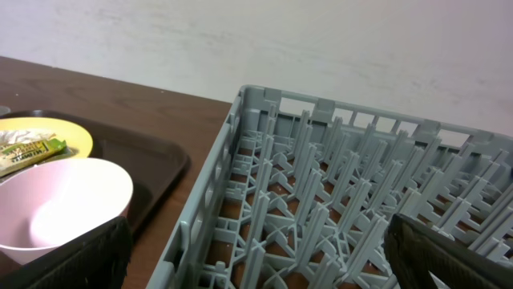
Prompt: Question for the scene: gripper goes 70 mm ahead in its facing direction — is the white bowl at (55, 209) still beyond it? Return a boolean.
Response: true

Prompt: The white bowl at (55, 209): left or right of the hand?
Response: left

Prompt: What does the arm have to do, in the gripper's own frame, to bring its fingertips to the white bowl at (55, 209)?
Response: 211 mm to the left, then 106 mm down, then 145 mm forward

